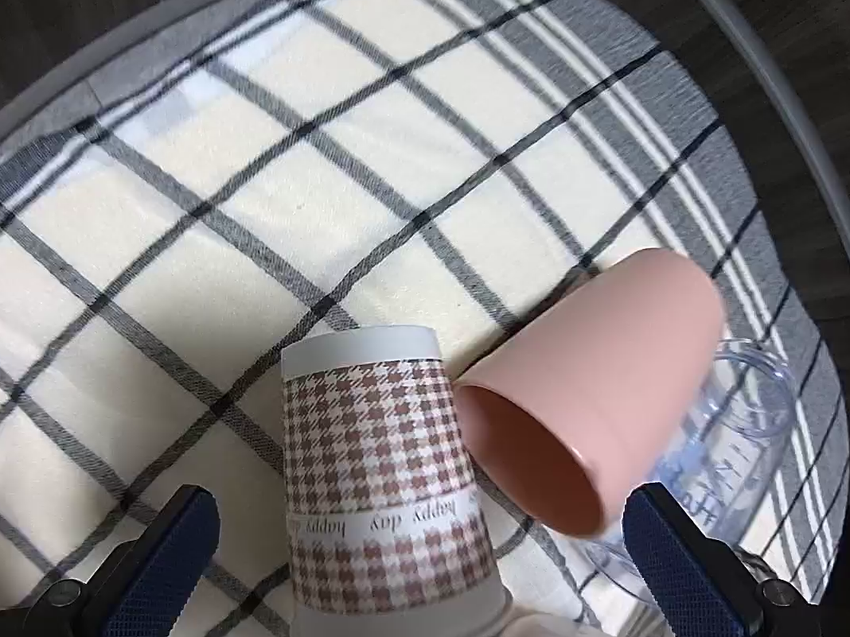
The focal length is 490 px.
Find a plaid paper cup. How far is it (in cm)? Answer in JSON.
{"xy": [393, 568], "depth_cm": 11.9}
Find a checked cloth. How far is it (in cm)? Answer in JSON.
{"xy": [433, 137], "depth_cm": 20.0}
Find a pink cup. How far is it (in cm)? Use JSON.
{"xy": [570, 413], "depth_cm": 13.5}
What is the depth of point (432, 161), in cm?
19.9
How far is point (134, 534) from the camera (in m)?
0.15
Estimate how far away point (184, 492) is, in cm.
10.0
